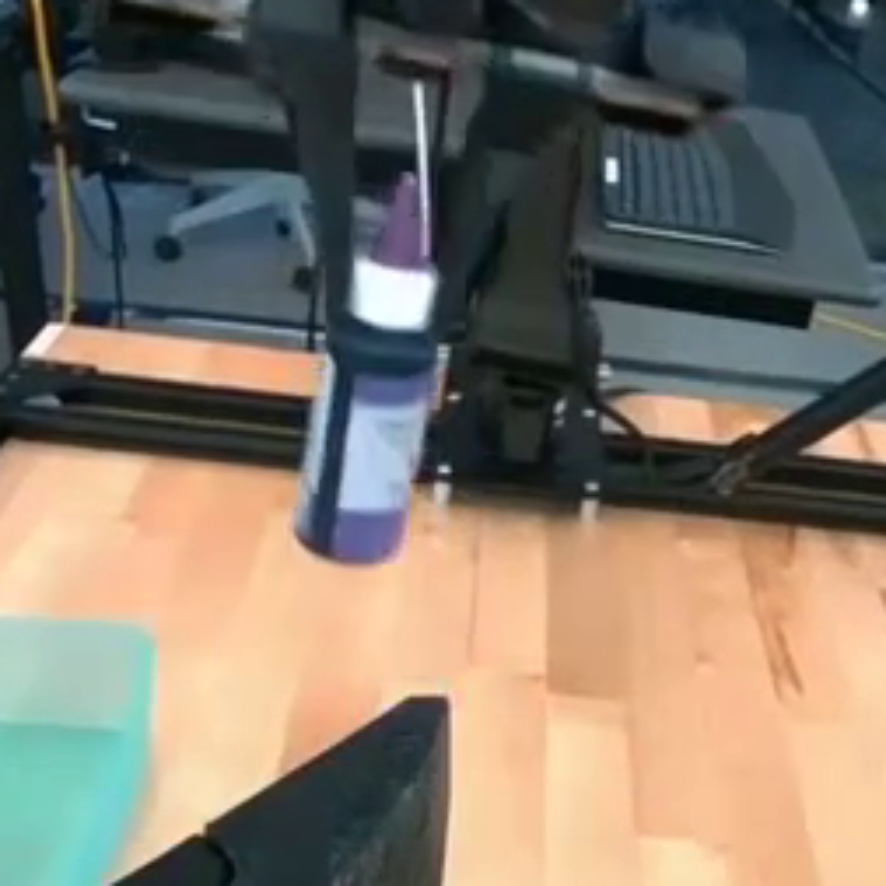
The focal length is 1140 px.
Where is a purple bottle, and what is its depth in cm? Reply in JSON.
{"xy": [376, 393], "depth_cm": 33.7}
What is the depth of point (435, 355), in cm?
34.1
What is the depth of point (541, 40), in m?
0.315
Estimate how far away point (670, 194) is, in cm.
118.8
